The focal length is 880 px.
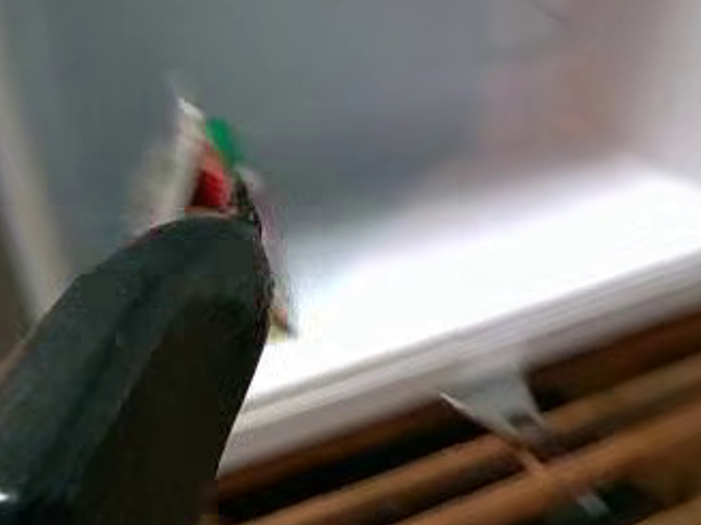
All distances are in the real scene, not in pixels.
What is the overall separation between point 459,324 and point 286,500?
4.48 inches

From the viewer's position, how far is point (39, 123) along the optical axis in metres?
0.31

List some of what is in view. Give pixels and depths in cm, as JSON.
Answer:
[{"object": "carton", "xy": [211, 168], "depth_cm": 38.4}]

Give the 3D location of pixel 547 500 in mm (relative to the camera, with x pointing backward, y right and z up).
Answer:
(-391, 88, -105)

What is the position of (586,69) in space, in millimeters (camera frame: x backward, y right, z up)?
(-568, 159, 130)

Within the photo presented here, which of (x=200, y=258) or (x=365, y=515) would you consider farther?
(x=365, y=515)

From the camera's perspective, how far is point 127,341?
0.234 ft

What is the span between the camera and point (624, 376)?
46.8 centimetres

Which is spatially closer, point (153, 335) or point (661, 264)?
point (153, 335)

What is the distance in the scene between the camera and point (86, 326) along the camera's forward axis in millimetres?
73

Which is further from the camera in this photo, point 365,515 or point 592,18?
point 592,18

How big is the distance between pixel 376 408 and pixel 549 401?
0.09 meters

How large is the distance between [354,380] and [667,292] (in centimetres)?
17.6

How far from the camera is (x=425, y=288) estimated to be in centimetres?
46.3

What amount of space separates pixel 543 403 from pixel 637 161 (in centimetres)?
18.8

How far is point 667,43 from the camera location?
0.49m

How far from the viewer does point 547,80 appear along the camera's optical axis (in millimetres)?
590

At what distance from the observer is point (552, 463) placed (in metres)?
0.41
